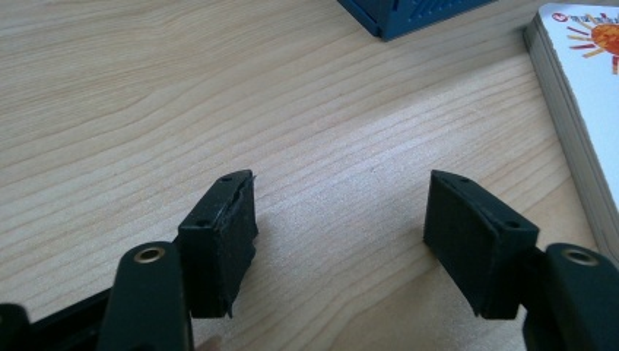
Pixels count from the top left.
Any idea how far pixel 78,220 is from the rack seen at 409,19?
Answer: 16.4cm
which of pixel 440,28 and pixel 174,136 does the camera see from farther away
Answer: pixel 440,28
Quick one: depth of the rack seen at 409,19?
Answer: 15.2cm
